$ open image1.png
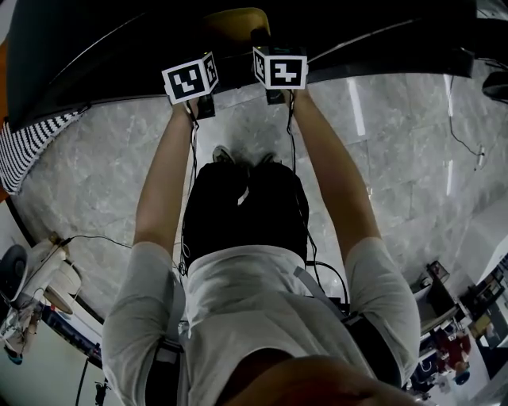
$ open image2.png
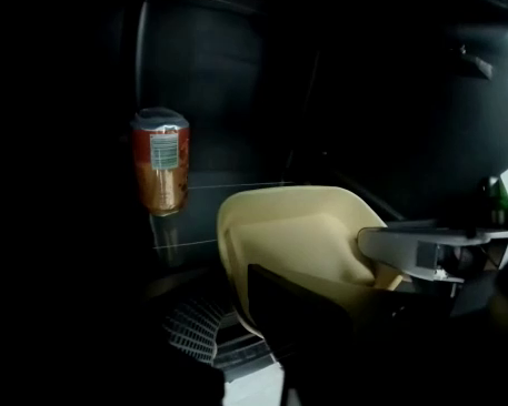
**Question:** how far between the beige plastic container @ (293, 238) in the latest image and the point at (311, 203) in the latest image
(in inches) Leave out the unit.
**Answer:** 1.7

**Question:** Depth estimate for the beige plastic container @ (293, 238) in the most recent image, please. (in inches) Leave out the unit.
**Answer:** 6.4

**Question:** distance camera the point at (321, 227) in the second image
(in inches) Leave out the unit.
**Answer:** 6.9

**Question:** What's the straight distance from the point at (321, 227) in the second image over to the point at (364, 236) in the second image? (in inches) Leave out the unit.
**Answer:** 1.8

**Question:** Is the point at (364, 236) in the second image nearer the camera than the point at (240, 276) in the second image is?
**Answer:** no

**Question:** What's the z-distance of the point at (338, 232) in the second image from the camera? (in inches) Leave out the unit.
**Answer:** 6.8

